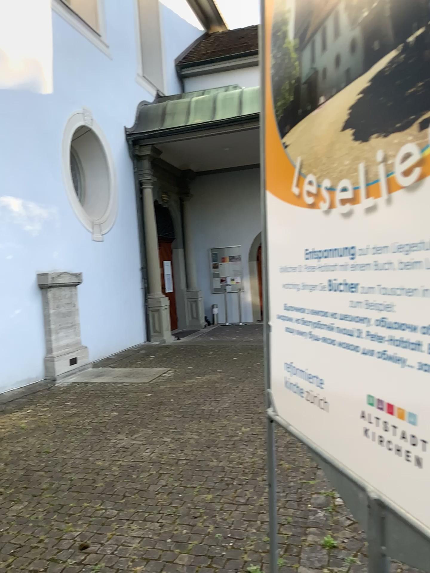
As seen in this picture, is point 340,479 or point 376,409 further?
point 340,479

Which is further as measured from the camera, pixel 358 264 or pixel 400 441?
pixel 358 264

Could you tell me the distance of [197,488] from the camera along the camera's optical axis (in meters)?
3.06

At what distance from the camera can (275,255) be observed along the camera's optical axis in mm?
1059

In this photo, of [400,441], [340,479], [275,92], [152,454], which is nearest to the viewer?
[400,441]

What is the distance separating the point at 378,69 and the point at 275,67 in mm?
395

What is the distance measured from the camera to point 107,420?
479 cm

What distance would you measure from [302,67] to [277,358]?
0.62m

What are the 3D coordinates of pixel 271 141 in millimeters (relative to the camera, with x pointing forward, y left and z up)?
(1089, -130, 319)

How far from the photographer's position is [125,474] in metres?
3.36

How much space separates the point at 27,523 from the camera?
8.91 ft

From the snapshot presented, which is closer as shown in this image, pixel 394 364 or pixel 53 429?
pixel 394 364

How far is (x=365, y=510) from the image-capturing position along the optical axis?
0.78m

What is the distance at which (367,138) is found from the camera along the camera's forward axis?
0.74 metres

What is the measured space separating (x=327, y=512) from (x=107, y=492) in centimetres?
139

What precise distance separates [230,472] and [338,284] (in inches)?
109

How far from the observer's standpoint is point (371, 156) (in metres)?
0.76

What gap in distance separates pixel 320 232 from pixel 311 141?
0.57 ft

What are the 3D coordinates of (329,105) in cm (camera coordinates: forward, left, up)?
(84, -20, 31)

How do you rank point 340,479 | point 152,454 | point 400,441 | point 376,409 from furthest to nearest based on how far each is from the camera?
1. point 152,454
2. point 340,479
3. point 376,409
4. point 400,441

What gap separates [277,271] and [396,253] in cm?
36

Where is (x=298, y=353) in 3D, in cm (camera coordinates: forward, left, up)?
(99, -17, -15)

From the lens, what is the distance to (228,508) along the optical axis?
2.76m
